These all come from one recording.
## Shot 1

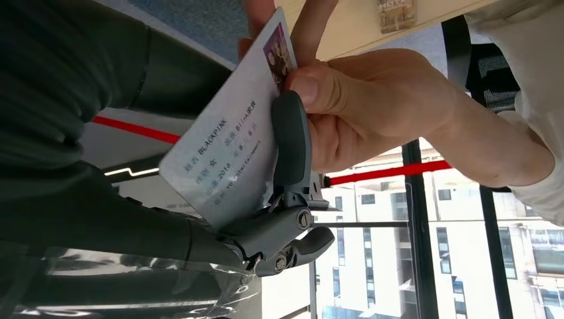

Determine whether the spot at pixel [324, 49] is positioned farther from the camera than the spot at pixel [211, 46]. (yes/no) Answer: No
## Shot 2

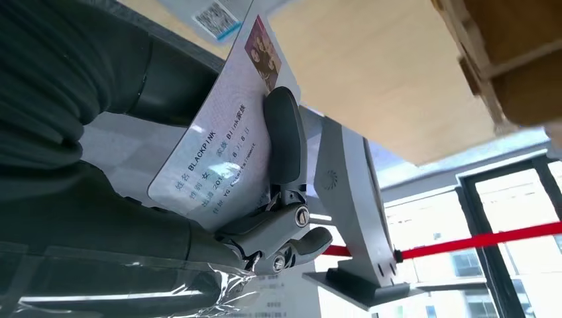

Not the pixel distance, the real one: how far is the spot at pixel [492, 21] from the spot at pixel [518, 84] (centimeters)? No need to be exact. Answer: 3 centimeters
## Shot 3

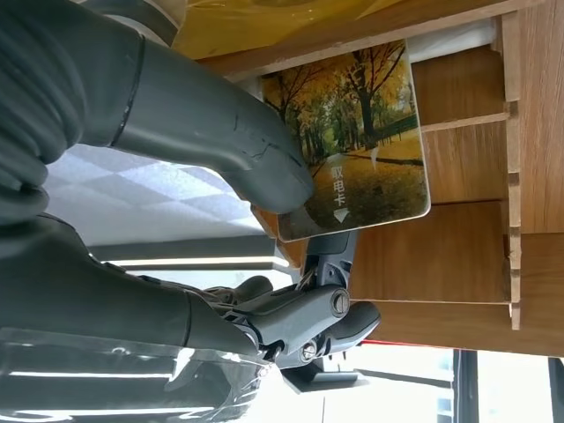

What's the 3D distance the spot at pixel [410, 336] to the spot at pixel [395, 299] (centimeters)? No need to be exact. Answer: 3 centimeters
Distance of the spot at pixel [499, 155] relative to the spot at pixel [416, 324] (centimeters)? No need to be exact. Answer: 10 centimeters
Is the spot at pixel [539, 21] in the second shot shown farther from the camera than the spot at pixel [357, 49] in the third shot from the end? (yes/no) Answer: No
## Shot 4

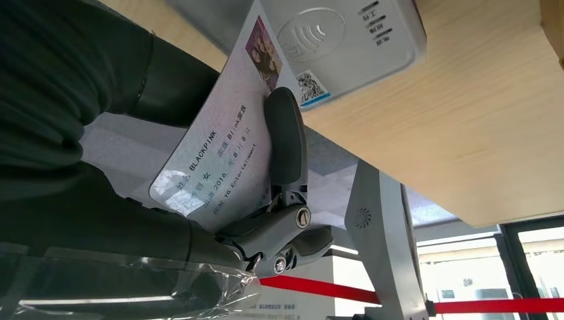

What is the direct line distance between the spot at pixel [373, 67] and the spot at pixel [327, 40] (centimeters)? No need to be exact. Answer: 3 centimeters
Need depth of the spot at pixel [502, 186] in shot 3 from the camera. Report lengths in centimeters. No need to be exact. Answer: 18 centimeters
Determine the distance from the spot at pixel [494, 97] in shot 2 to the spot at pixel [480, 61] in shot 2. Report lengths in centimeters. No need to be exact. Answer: 2 centimeters
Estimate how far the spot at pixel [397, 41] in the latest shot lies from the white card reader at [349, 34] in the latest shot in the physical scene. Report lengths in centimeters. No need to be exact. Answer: 2 centimeters
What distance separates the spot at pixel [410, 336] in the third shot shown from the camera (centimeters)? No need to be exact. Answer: 21 centimeters
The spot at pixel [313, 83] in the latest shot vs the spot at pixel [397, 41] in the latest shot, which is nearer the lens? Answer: The spot at pixel [397, 41] in the latest shot
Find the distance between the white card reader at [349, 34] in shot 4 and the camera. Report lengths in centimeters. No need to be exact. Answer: 13 centimeters
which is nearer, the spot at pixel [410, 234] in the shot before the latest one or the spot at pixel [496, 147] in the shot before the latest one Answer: The spot at pixel [496, 147] in the shot before the latest one
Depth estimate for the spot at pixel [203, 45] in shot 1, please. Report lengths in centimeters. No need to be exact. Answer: 166 centimeters
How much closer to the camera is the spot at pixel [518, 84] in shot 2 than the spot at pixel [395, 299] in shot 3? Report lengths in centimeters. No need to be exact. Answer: 7 centimeters
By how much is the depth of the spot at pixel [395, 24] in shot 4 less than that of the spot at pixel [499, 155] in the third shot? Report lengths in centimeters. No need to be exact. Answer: 4 centimeters
